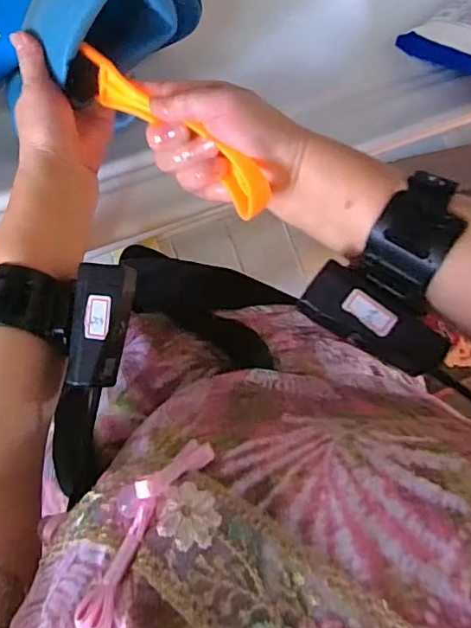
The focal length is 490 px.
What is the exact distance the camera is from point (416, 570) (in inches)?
8.03

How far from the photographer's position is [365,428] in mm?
253

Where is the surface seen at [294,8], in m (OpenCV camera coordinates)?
(0.065, -0.318, 0.465)

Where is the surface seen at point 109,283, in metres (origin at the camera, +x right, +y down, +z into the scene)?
(-0.078, -0.022, 0.297)

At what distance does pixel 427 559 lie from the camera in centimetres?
20.5

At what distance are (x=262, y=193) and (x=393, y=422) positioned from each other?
0.124 m

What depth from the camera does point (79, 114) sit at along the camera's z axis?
1.089ft

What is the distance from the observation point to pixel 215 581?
199 millimetres

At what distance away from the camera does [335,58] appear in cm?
47.6

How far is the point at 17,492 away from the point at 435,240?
249 millimetres

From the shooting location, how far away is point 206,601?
0.642 ft

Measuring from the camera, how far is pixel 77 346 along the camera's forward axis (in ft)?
0.961

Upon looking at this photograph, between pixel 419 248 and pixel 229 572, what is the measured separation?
0.572 feet

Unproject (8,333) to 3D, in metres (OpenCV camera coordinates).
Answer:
(-0.132, 0.009, 0.279)

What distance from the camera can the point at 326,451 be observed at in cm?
23.4
